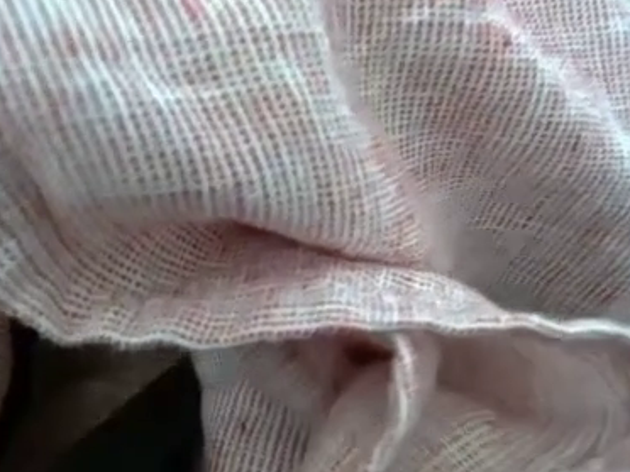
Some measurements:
How much should the claw move across and up or down to aim at the cloth at pixel [373, 352] in cm? Format: JSON Use signs: + is right and up. -> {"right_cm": 0.7, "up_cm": 2.3}
